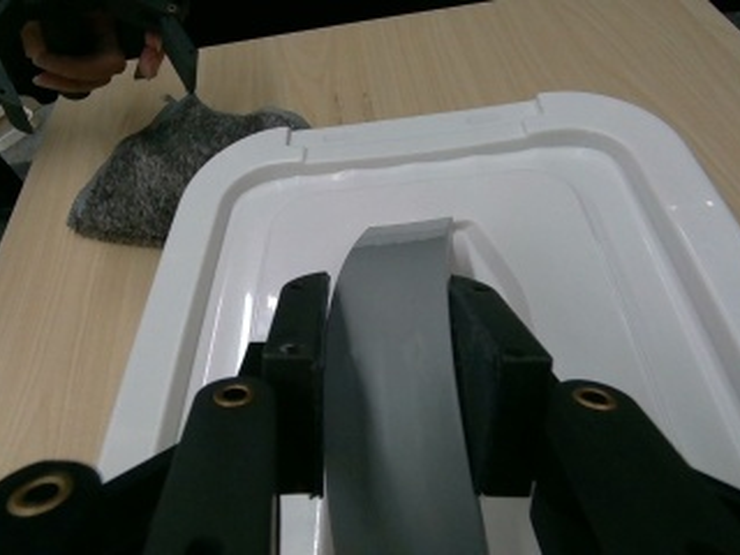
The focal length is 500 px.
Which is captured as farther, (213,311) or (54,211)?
(54,211)

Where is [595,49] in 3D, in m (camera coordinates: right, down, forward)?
(0.190, -0.193, 0.438)

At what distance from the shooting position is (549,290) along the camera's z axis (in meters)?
0.131

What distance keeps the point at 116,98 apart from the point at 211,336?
404 mm

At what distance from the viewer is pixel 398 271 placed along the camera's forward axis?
9.5cm

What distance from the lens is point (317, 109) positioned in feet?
1.364

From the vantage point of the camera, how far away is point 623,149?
17.3cm

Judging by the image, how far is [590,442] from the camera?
0.062 m

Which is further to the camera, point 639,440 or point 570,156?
point 570,156

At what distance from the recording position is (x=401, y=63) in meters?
0.445

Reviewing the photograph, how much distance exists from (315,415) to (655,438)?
44 mm

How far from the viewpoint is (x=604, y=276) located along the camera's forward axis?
132 mm

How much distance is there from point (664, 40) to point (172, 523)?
0.524 meters

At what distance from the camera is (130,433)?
0.109m

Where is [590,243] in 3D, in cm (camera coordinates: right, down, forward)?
(6.1, -0.9, 14.5)

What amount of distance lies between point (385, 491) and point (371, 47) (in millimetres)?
459

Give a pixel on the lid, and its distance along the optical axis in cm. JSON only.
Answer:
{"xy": [655, 232], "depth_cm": 15.0}
